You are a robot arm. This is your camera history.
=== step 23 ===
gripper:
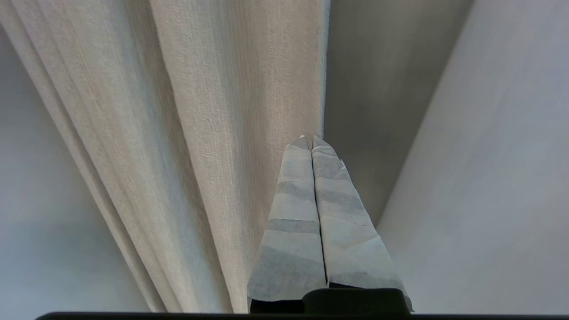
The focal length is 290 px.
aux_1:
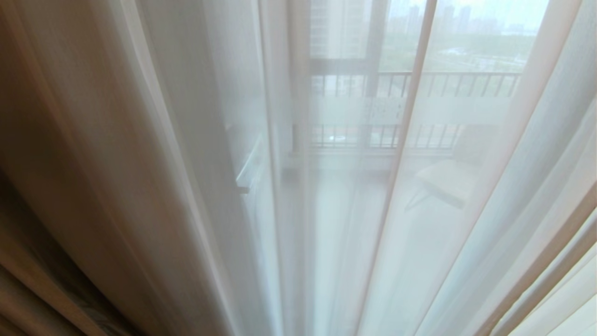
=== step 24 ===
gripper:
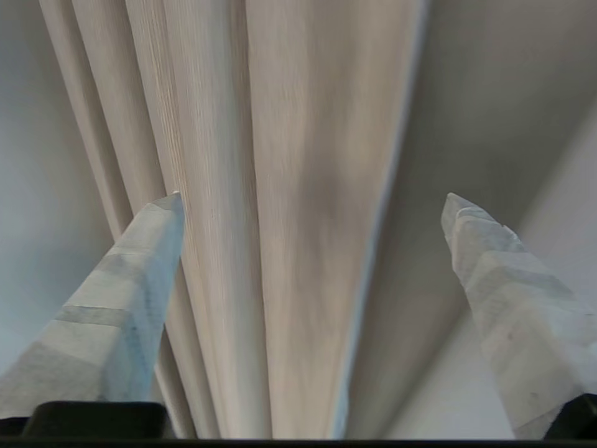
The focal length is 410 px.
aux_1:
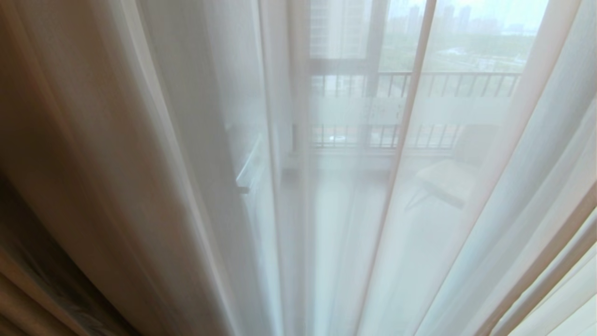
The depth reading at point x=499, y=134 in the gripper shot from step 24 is 21.8 cm.
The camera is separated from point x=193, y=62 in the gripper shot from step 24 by 20.1 cm.
